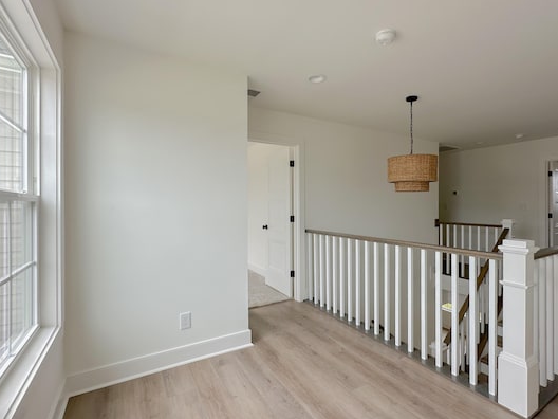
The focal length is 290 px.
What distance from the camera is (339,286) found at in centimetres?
306

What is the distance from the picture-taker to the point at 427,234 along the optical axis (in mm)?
4840

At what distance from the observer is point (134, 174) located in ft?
6.75

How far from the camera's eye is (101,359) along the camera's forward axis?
2002 millimetres

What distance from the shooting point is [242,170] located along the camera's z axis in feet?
7.93

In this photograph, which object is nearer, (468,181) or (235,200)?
(235,200)

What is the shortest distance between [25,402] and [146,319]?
0.91 m

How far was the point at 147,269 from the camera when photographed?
83.4 inches

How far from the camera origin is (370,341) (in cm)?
248

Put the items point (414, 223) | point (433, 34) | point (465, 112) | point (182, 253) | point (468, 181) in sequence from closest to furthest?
point (433, 34)
point (182, 253)
point (465, 112)
point (414, 223)
point (468, 181)

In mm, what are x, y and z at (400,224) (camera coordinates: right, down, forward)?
(1928, 240, 4491)

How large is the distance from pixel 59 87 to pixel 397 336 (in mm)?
2940

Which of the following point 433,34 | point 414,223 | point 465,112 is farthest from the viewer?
point 414,223

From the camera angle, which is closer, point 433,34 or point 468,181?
point 433,34

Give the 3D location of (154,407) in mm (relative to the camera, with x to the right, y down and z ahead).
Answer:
(-721, 1159, 1777)

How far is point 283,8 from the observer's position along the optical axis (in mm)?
1617

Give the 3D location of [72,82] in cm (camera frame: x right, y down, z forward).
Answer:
(-130, -81, 189)

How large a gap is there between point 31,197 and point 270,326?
6.92 feet

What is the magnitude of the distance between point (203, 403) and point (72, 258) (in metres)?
1.21

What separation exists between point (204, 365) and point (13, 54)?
216 cm

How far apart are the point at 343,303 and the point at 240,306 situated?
1250mm

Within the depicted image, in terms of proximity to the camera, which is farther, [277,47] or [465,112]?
[465,112]

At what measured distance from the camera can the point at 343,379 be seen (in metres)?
1.96
